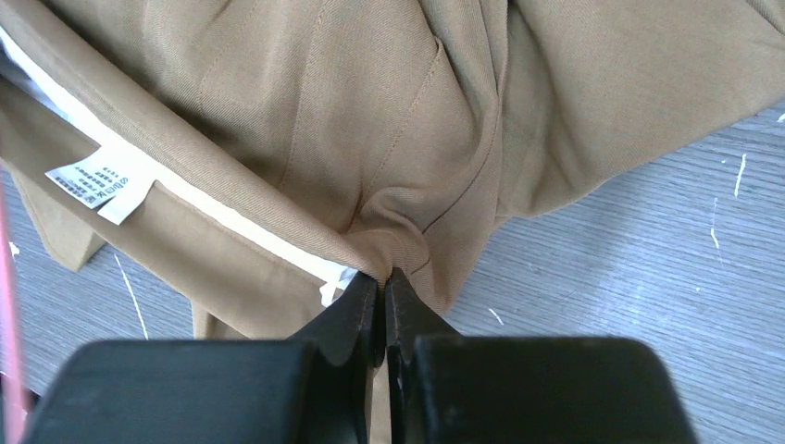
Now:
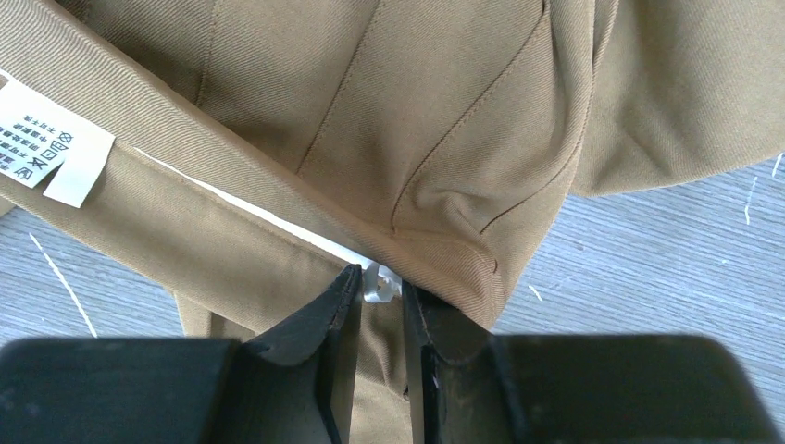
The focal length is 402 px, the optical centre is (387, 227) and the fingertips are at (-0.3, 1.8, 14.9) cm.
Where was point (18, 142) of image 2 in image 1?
[94, 182]
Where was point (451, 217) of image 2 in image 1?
[397, 221]
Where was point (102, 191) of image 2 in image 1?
[141, 217]
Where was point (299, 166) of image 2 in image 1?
[278, 184]
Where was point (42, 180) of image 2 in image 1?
[99, 204]
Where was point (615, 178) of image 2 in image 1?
[542, 197]
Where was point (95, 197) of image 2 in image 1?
[136, 220]
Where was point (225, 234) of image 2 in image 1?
[223, 252]
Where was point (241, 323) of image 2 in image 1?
[233, 326]
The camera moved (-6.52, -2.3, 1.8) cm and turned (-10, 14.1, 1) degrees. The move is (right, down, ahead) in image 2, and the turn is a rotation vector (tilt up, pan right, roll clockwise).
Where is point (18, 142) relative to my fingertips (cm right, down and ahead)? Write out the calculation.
Same point in image 1: (94, 182)
Lens distortion: small
With the camera's turn undone = (94, 182) rotated by (10, -14.1, -1) degrees = (-116, 94)
Disparity in x = -116 - 18 = -134 px
Pixels from centre = -116 - 387 = -503 px
Depth = (focal length · move right - pixels from centre · move ahead) / disparity = (402 · (-6.52) - (-503) · 1.8) / (-134) = (-2621.04 - (-905.4)) / (-134) = -1715.64 / (-134) = 12.8 cm
Right of the camera ≈ -11.9 cm
Down from the camera ≈ -2.7 cm
From the fingertips = (right, down, depth) - fingertips = (-11.9, -2.7, 12.8) - (-0.3, 1.8, 14.9) = (-11.6, -4.5, -2.1) cm
Between the fingers? no
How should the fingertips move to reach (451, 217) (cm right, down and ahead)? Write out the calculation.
Same point in image 1: (397, 221)
Lens distortion: small
With the camera's turn undone = (397, 221) rotated by (10, -14.1, -1) degrees = (295, 149)
Disparity in x = 295 - 451 = -156 px
Pixels from centre = 295 - 387 = -92 px
Depth = (focal length · move right - pixels from centre · move ahead) / disparity = (402 · (-6.52) - (-92) · 1.8) / (-156) = (-2621.04 - (-165.6)) / (-156) = -2455.44 / (-156) = 15.7 cm
Right of the camera = (x - centre x) · depth / focal length = (451 - 387) · 15.7 / 402 = 2.5 cm
Down from the camera = (y - centre y) · depth / focal length = (217 - 227) · 15.7 / 402 = -0.4 cm
From the fingertips = (right, down, depth) - fingertips = (2.5, -0.4, 15.7) - (-0.3, 1.8, 14.9) = (2.8, -2.2, 0.8) cm
Between the fingers? no
